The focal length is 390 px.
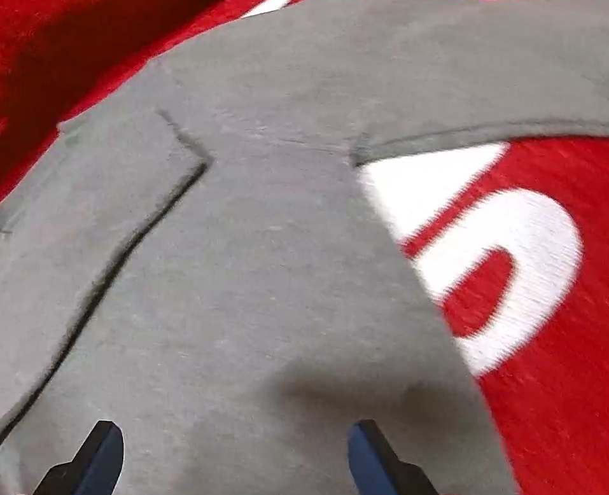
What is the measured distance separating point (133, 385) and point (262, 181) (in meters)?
0.131

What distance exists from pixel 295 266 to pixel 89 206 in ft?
0.519

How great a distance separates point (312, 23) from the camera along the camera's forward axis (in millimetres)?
214

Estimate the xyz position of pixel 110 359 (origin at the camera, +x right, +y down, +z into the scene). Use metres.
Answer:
(-0.112, 0.063, 0.200)

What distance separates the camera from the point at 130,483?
0.181m

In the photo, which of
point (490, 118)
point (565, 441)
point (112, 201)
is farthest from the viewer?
point (112, 201)

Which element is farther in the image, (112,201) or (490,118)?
(112,201)

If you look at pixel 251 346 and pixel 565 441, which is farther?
pixel 251 346

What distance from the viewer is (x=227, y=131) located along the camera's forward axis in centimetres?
20.8

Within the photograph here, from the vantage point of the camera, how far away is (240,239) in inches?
7.39

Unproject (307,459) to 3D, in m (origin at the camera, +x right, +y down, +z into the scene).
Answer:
(0.004, 0.093, 0.157)

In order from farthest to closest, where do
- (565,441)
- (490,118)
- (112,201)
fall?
(112,201), (490,118), (565,441)

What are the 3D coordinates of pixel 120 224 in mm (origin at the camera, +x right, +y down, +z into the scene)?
(-109, -17, 219)

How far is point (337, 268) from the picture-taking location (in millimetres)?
165

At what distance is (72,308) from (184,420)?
10.6cm

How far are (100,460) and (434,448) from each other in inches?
4.63

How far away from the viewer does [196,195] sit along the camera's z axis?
204mm

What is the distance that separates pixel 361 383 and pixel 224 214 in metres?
0.105

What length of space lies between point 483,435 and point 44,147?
39.4 cm

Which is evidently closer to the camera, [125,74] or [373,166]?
[373,166]

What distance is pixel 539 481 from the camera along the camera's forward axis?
117 mm

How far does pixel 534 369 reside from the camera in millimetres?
131

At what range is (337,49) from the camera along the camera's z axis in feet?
0.657
